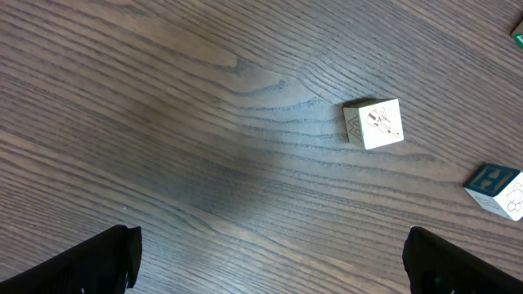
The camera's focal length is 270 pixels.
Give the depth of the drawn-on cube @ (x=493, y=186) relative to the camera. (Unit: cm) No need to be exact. 22
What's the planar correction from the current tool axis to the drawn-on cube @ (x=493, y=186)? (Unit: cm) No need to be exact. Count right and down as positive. 19, 5
